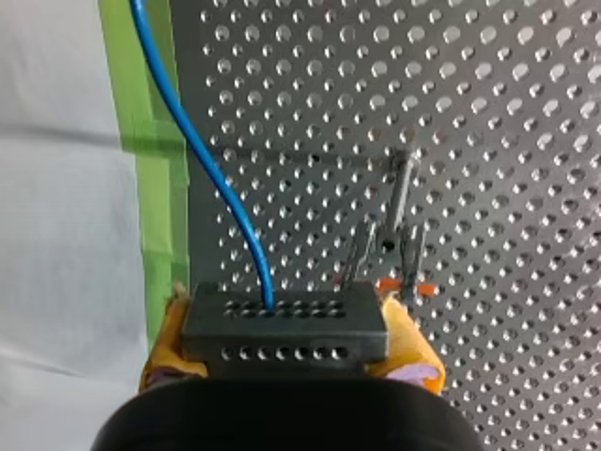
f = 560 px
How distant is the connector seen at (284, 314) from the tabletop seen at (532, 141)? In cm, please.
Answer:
Approx. 27.9 centimeters.
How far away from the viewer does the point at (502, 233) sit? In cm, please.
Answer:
Approx. 37.4 centimeters.
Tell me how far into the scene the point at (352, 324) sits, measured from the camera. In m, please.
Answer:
Approx. 0.113 meters.
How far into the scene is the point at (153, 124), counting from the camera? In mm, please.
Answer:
Approx. 399 millimeters.
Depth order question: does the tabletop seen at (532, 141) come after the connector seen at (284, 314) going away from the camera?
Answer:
Yes.
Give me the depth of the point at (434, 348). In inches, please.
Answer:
Approx. 16.6 inches.
